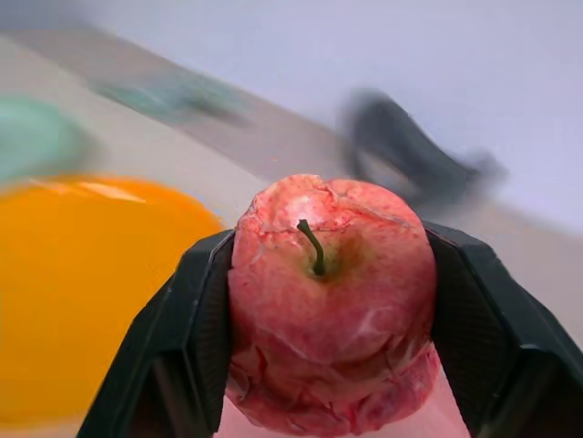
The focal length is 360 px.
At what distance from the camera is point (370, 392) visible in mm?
75

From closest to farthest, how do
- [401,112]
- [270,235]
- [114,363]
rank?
[114,363], [270,235], [401,112]

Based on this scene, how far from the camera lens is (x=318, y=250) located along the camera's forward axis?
81 millimetres

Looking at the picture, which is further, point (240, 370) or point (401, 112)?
point (401, 112)

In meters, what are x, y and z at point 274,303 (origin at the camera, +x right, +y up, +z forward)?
(-0.002, -0.017, 0.071)

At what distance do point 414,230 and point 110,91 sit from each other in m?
0.581

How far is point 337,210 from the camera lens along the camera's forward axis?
0.285ft

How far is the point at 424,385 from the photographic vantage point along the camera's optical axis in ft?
0.278

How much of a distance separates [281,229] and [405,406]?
0.050 metres

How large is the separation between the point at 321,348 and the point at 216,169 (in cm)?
36.4

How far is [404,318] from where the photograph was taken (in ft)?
0.234

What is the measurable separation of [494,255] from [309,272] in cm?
3.7

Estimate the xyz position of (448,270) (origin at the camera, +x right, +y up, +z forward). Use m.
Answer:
(0.033, -0.011, 0.074)

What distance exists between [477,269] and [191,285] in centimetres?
5.3

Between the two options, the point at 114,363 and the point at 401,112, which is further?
the point at 401,112

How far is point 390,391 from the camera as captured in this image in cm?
7.8

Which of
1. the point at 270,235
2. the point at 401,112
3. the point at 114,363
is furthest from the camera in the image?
the point at 401,112

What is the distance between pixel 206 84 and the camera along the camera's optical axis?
598mm

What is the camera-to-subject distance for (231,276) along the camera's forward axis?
0.251 feet

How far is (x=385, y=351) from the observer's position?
0.070 metres

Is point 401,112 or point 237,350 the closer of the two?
point 237,350

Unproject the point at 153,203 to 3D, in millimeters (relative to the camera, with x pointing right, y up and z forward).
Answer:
(-115, 13, 310)
